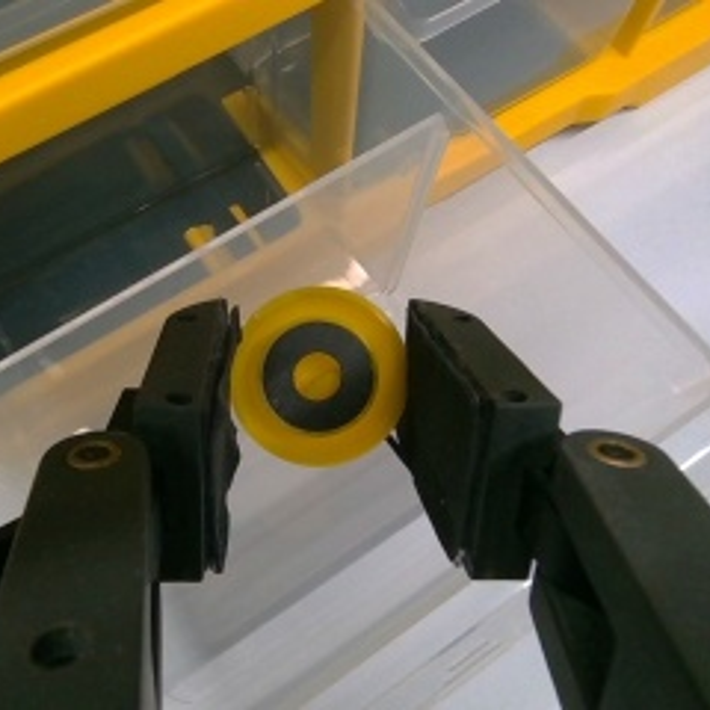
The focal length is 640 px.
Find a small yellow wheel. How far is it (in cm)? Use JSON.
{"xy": [320, 353], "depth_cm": 9.3}
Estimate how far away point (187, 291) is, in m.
0.11
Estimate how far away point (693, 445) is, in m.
0.09
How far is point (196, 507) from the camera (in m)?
0.08
